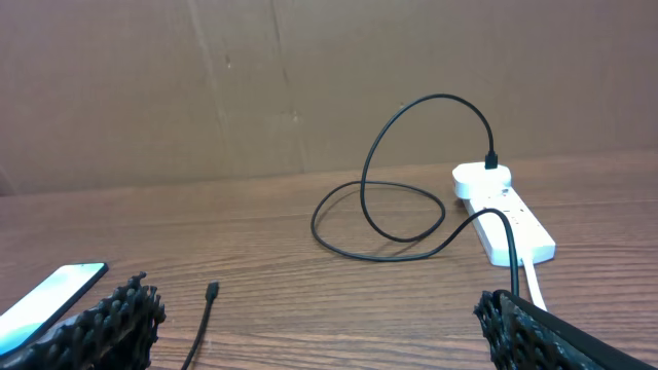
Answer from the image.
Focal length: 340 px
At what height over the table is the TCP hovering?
18.3 centimeters
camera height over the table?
25.4 centimeters
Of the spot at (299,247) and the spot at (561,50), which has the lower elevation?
the spot at (299,247)
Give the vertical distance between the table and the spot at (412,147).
3.1 centimeters
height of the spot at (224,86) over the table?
18.4 centimeters
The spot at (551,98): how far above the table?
9.3 centimeters
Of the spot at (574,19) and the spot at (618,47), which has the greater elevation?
the spot at (574,19)
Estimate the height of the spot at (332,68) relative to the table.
18.8 centimeters
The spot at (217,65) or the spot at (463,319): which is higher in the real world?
the spot at (217,65)
